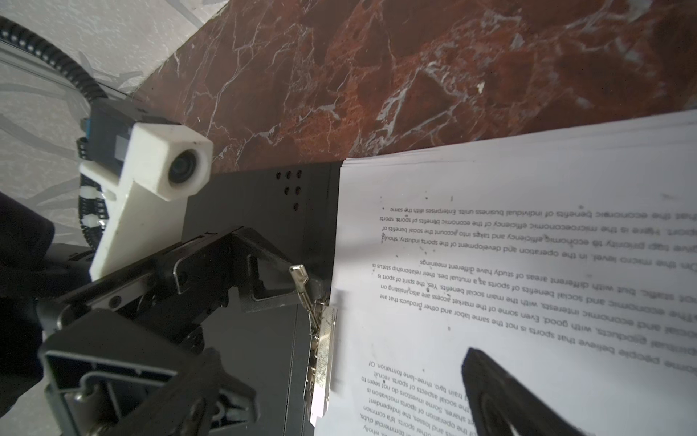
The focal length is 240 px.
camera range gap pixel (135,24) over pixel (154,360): 35.4 cm.
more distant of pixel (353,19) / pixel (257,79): Pixel (257,79).
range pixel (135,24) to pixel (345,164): 53.9 cm.
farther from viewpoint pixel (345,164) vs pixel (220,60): Pixel (220,60).
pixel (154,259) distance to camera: 15.0 cm.
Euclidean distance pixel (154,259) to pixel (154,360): 7.2 cm.
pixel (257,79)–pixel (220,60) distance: 10.8 cm.
